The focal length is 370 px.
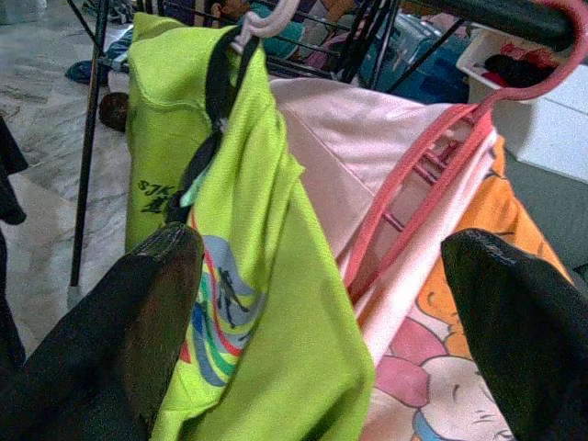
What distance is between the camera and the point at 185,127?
0.272m

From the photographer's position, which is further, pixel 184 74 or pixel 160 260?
pixel 184 74

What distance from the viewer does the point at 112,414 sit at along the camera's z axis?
6.1 cm

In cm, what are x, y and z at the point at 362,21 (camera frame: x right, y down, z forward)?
(18.3, -51.7, 98.0)

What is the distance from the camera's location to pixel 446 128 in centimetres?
25.4

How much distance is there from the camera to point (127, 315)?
6.3cm

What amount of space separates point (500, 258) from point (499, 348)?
2.0 centimetres

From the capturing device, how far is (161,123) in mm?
273

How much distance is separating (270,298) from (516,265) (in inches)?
6.59

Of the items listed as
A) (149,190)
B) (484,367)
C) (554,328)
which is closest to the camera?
(554,328)

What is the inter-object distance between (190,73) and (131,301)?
0.214m

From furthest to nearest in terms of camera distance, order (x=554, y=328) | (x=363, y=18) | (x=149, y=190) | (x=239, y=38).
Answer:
(x=363, y=18), (x=149, y=190), (x=239, y=38), (x=554, y=328)

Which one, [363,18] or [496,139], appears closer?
[496,139]

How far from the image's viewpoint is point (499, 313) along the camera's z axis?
7.9 centimetres

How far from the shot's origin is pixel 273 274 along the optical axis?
22.4 cm

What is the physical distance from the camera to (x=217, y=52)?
0.745 feet

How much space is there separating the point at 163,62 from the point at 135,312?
0.778 ft

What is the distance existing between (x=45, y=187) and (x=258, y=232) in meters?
1.179

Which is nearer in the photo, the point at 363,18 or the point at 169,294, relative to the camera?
the point at 169,294

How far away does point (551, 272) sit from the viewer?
0.073m

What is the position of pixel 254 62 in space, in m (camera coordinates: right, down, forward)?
(-0.022, -0.089, 0.214)

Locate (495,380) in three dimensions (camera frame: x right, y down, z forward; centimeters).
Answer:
(4.4, 3.6, 8.1)

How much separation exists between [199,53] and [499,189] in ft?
0.728
